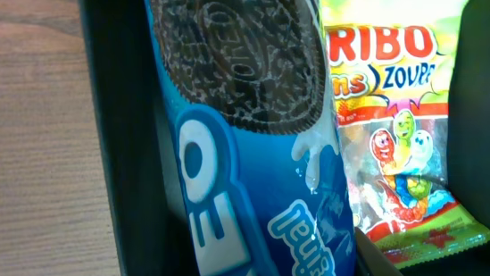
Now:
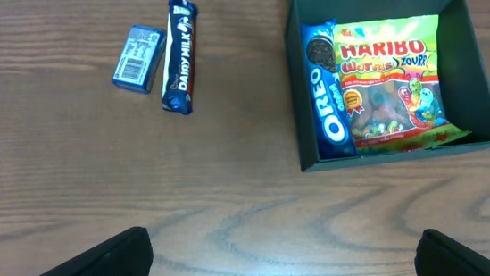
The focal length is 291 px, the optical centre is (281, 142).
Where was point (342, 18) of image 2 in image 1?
out of view
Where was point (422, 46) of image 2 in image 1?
[430, 44]
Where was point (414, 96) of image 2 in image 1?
[399, 147]
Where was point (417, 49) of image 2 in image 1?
[419, 49]
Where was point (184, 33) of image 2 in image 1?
out of view
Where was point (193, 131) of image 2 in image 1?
out of view
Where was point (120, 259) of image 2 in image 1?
on the gripper
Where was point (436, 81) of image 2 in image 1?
[443, 115]
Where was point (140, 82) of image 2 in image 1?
out of view
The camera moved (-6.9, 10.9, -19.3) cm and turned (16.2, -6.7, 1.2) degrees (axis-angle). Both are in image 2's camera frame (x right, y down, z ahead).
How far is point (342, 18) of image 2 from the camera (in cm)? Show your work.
In image 1: out of view, so can't triangulate
Depth by eye ≈ 35.0 cm
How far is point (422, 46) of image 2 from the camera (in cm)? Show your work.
In image 1: (430, 44)
Lens distortion: small
With the camera's turn undone = (430, 44) rotated by (-16.2, 6.7, -1.2) degrees = (465, 123)
Shift in y = 123 - 46 = 77 px
Pixels from centre = 123 - 142 = -19 px
Depth = (focal length · move down - pixels from centre · move ahead) / shift = (291 · 10.9 - (-19) · (-19.3)) / 77 = (3171.9 - 366.7) / 77 = 2805.2 / 77 = 36.4 cm
